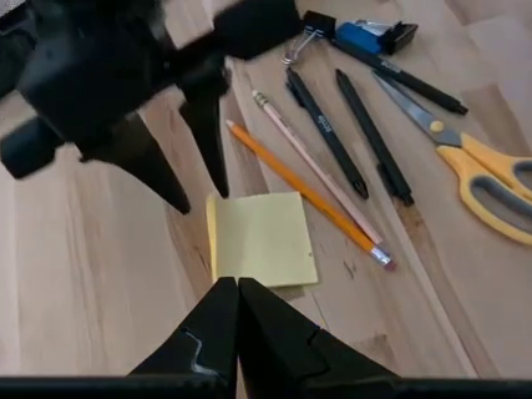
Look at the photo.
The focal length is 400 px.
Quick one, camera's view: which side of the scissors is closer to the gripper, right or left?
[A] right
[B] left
B
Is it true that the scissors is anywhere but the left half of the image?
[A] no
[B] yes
B
